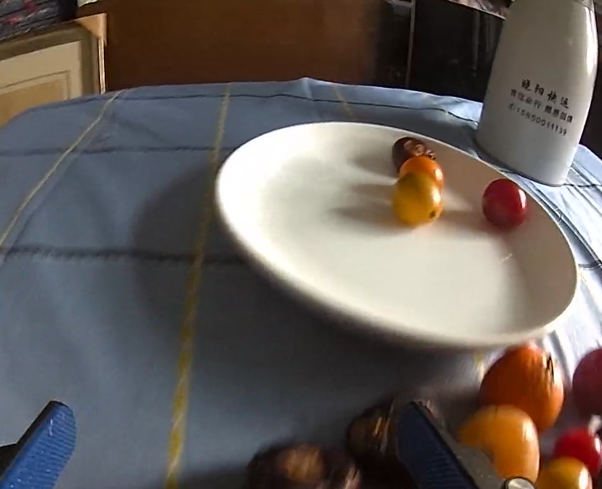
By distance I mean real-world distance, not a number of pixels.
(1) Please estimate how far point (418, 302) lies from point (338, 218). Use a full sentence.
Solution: The direct distance between point (418, 302) and point (338, 218) works out to 8.8 cm.
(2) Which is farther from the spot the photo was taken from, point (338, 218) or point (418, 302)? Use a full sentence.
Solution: Of point (338, 218) and point (418, 302), the one farther from the camera is point (338, 218).
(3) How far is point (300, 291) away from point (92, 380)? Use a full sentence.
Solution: Measured point to point, point (300, 291) and point (92, 380) are 10.8 cm apart.
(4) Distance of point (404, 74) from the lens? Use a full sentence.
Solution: As far as I can tell, point (404, 74) is 112.1 cm from the camera.
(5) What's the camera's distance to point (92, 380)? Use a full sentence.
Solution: The distance from the camera to point (92, 380) is 16.0 cm.
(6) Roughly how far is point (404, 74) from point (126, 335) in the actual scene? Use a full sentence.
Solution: The distance separating point (404, 74) and point (126, 335) is roughly 117.7 cm.
